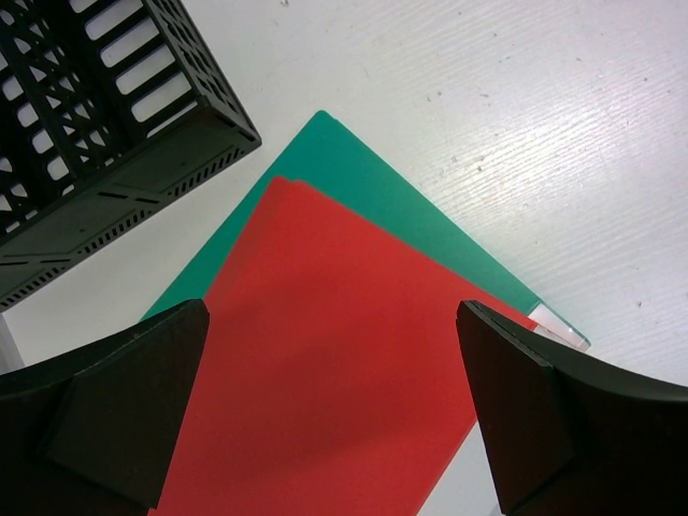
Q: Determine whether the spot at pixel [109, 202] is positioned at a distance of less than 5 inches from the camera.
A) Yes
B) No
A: B) No
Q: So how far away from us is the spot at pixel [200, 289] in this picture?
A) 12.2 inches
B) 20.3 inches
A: A) 12.2 inches
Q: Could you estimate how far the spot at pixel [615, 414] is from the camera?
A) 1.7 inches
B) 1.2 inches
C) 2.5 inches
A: C) 2.5 inches
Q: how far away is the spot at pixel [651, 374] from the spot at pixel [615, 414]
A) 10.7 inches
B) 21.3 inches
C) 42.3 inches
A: A) 10.7 inches
